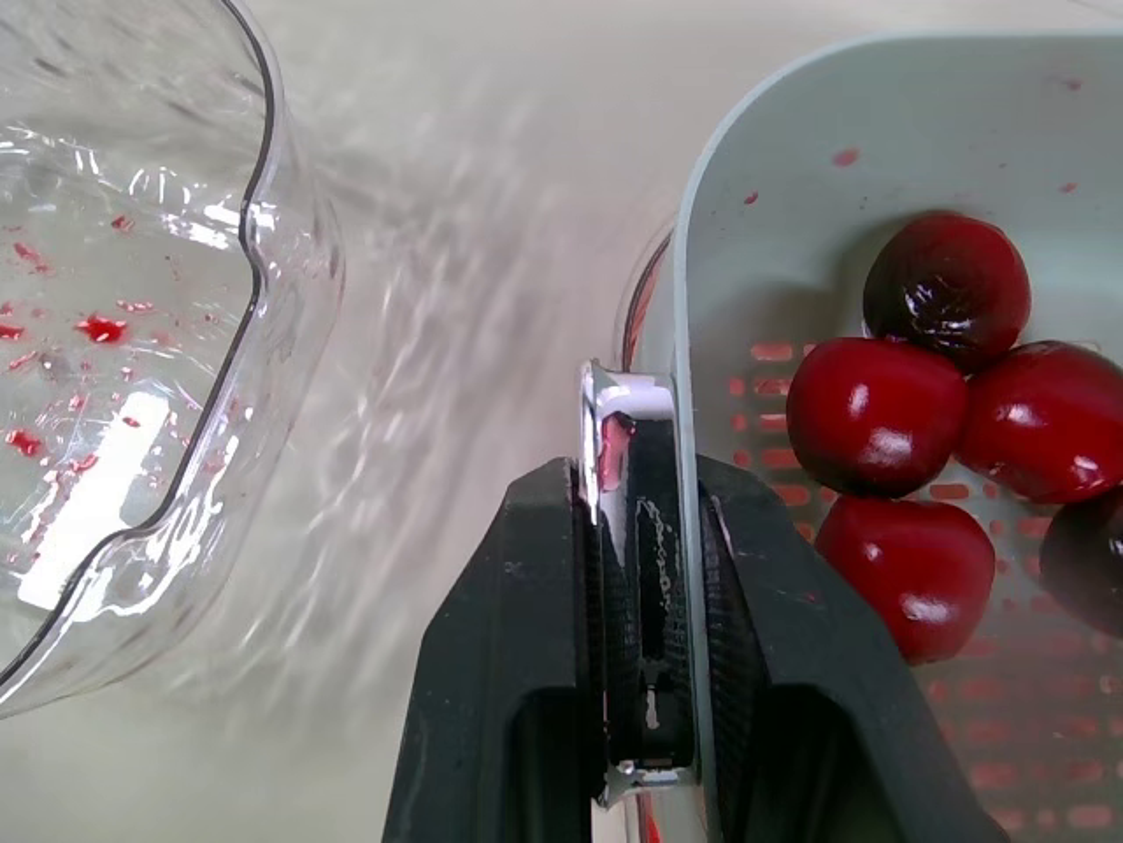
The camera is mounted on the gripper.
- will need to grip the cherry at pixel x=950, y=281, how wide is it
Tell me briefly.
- 1.1 inches wide.
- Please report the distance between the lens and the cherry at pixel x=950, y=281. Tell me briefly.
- About 4.8 inches.
